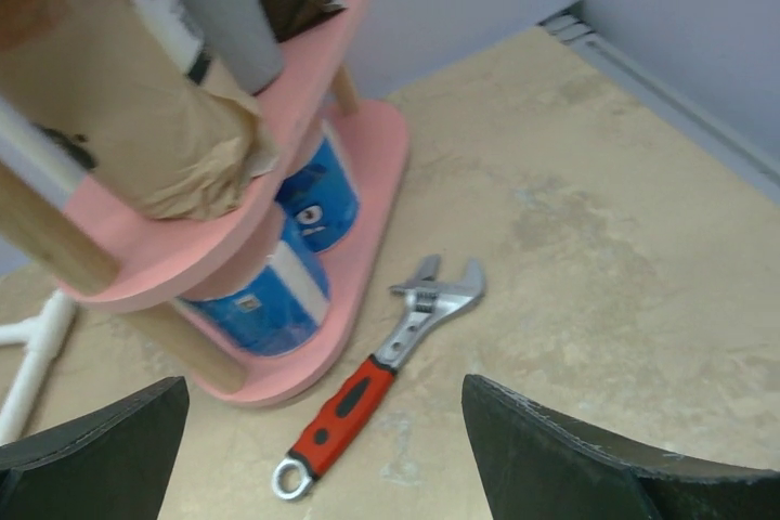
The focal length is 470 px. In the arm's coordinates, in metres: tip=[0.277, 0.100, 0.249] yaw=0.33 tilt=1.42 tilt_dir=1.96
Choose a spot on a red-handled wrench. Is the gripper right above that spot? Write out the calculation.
Red-handled wrench: at (437, 300)
Going straight down, the gripper lands at: (449, 519)
Gap right in the image ≈ 0.019 m (measured in the arm's xy plane; from this camera angle, the point appears left of the landing spot)
Gap up in the image ≈ 0.168 m
Image right, in the arm's axes = (cos(yaw), sin(yaw)) = (cos(0.33), sin(0.33)) = (0.946, 0.324)
Image up, in the arm's axes = (-sin(yaw), cos(yaw)) = (-0.324, 0.946)
Move = gap right * image right + gap up * image up = 0.019 * (0.946, 0.324) + 0.168 * (-0.324, 0.946) = (-0.036, 0.165) m
Target = tip + move = (0.277, 0.100) + (-0.036, 0.165) = (0.241, 0.265) m
Distance to move = sqrt((-0.036)^2 + 0.165^2) = 0.169 m
Lined up (within 0.02 m)? 0.169 >= 0.02, so no
